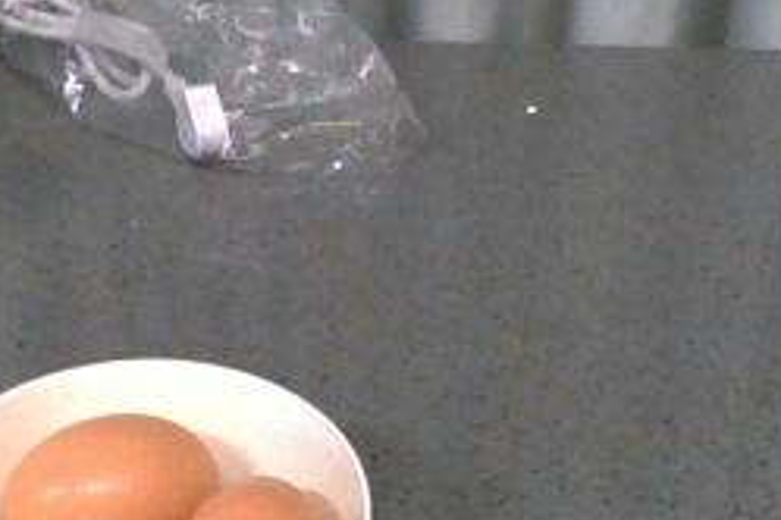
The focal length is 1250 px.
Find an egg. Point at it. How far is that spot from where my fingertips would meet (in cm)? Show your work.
Where the fingertips would meet: pixel (423, 514), depth ≈ 10.0 cm
Egg: pixel (105, 493), depth ≈ 32.2 cm
Forward = object depth - fingertip depth = 32.2 - 10.0 = 22.2 cm
Right of the fingertips ≈ -6.5 cm
Down from the fingertips ≈ 4.4 cm
Straight-line distance = sqrt(forward^2 + right^2 + down^2) = sqrt(22.2^2 + (-6.5)^2 + 4.4^2) = 23.5 cm
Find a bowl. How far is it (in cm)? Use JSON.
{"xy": [249, 421], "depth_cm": 35.1}
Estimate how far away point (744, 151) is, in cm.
57.6
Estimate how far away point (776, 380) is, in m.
0.427
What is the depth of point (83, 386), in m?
0.351
